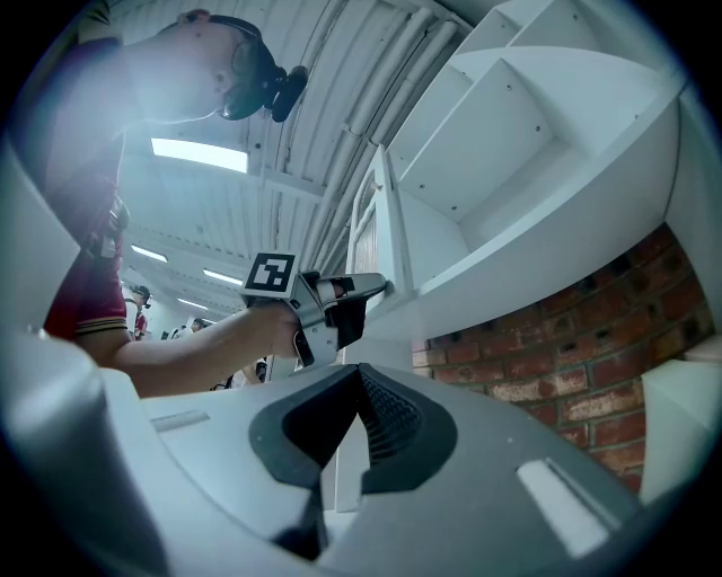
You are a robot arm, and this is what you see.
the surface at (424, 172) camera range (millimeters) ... 365
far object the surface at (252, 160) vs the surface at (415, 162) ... surface at (252, 160)
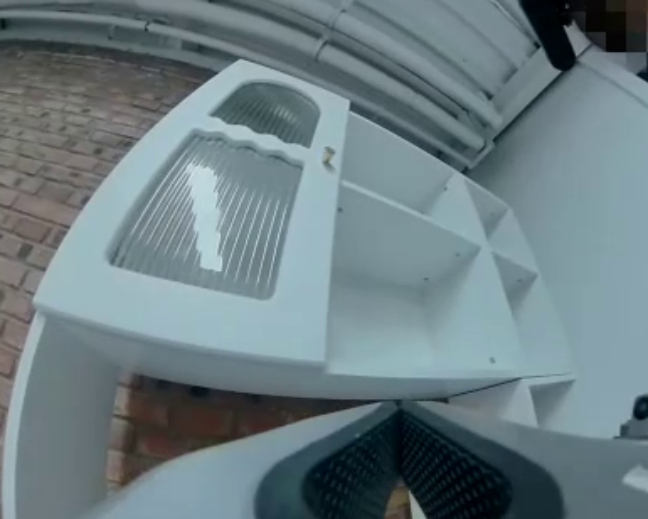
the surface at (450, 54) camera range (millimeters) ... 1142
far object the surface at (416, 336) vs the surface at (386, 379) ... surface at (416, 336)
